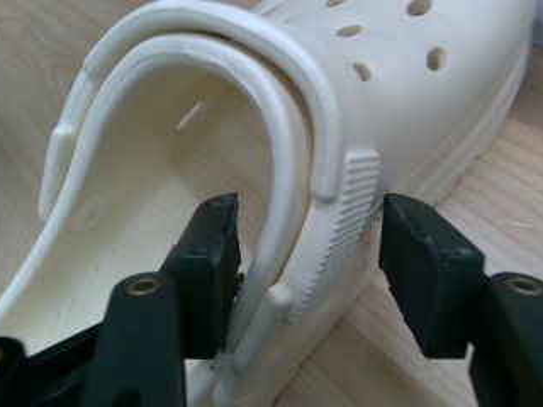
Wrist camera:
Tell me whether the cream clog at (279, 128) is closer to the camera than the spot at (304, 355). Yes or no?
yes
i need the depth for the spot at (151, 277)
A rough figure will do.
~73 mm
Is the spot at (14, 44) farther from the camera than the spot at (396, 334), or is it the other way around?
the spot at (14, 44)
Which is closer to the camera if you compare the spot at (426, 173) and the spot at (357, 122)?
the spot at (357, 122)
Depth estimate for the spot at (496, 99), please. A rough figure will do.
~128 mm
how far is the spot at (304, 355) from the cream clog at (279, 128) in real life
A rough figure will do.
~86 mm
